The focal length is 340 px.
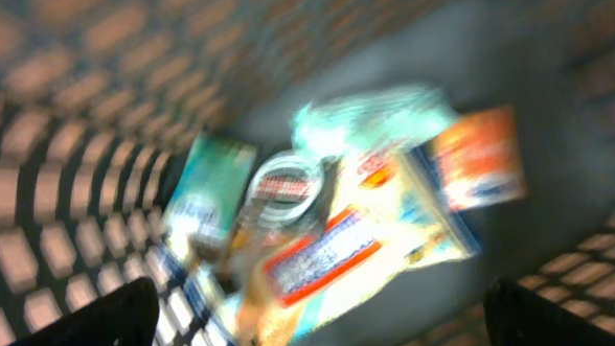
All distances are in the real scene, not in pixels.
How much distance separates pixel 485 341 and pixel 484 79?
209 millimetres

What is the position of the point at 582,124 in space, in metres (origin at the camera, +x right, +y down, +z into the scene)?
(0.235, -0.041, 0.281)

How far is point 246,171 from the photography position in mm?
283

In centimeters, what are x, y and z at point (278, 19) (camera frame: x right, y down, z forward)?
(-1.6, -8.5, 19.0)

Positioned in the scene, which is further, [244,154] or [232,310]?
[244,154]

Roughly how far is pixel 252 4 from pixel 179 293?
0.683ft

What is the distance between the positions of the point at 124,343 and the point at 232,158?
0.207 metres

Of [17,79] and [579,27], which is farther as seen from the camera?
[579,27]

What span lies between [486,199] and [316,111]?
161 mm

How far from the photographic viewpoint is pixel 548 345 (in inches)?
2.51

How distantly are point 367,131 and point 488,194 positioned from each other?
0.116 metres

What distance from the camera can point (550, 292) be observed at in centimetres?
24.1

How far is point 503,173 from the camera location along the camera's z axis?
27.9 cm

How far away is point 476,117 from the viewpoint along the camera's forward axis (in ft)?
0.927

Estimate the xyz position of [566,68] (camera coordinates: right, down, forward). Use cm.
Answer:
(21.9, -8.9, 27.9)

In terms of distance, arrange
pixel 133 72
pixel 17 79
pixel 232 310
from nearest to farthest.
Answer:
pixel 17 79, pixel 133 72, pixel 232 310

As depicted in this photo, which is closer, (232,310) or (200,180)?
(232,310)

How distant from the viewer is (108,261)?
0.695 feet

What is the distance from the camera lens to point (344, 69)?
0.291 m

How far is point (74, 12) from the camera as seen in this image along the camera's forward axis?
12.5cm

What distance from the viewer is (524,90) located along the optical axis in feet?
0.936

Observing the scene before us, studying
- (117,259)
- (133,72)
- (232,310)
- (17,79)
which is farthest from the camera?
(232,310)

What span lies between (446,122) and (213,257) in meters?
0.213
